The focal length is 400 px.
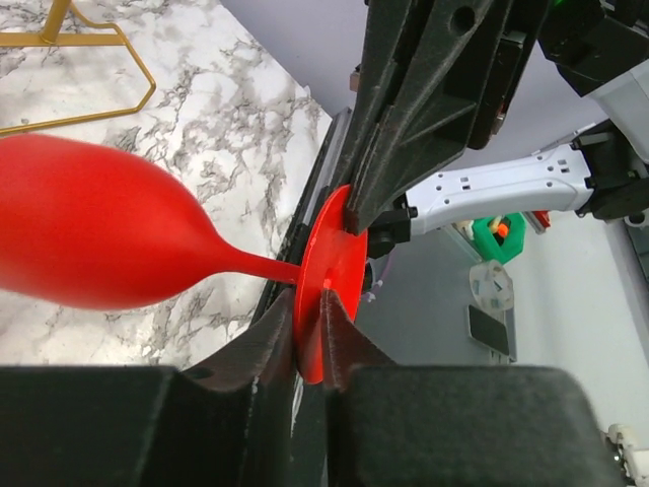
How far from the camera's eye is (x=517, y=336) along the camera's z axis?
2.533 meters

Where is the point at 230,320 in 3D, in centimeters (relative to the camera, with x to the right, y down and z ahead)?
(-10.2, 7.5, 41.7)

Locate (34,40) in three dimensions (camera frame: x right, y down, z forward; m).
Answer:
(-0.242, -0.172, 0.325)

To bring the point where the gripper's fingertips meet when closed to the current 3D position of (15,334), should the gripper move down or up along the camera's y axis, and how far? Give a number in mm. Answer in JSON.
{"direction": "down", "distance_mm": 44}

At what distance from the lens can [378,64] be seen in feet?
0.475

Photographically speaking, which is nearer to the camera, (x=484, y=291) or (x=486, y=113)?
(x=486, y=113)

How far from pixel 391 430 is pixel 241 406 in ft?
0.067

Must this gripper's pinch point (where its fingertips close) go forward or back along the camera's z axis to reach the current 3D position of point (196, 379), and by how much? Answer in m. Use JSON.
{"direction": "back", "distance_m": 0.082}

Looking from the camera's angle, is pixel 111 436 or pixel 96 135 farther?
pixel 96 135

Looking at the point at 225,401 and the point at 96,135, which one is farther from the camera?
the point at 96,135

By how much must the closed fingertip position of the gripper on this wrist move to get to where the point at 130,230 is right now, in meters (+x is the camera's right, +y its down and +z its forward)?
(-0.069, -0.026, 0.003)

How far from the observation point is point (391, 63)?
0.144m

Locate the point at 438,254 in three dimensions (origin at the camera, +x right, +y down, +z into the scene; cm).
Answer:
(22.1, 1.1, 79.5)

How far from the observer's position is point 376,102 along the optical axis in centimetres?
14.5

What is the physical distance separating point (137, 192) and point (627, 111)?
35.1 centimetres

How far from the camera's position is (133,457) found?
2.9 cm

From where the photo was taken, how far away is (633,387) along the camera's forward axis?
1.922 meters

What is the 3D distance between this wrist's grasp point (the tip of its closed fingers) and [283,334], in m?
0.049

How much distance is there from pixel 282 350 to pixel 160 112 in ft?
1.431

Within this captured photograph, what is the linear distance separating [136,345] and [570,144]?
483 millimetres

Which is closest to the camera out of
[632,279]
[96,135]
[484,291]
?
[96,135]

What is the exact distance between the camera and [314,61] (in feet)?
2.203

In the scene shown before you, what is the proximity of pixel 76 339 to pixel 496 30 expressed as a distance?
13.64 inches

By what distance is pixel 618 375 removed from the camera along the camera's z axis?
1.996 meters

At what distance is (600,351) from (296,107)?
226.1cm

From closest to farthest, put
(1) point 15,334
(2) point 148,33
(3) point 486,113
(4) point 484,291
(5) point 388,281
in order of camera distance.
(3) point 486,113 < (1) point 15,334 < (2) point 148,33 < (5) point 388,281 < (4) point 484,291

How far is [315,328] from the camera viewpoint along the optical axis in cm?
10.3
